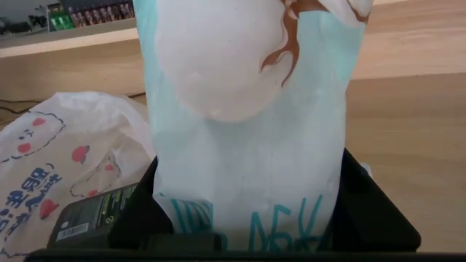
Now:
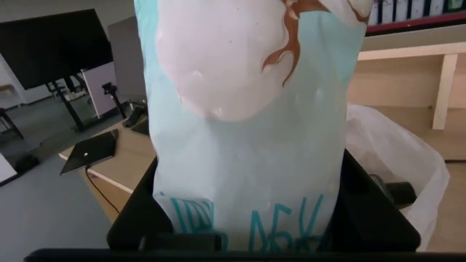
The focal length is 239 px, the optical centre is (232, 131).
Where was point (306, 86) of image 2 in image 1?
moved
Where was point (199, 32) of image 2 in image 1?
moved
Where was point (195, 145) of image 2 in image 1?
moved
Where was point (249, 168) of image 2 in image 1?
moved
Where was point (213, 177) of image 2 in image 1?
moved
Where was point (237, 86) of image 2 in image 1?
moved
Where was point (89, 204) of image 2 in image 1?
out of view
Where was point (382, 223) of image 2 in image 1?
on the gripper
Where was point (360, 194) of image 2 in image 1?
on the gripper
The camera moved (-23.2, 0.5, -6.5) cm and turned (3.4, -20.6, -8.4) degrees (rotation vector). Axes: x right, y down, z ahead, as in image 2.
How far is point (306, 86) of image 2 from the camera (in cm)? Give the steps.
Match in image 1: it moved, so can't triangulate
Depth ≈ 6.1 cm
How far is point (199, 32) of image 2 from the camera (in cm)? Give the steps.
Match in image 1: it moved, so can't triangulate
Depth ≈ 5.8 cm
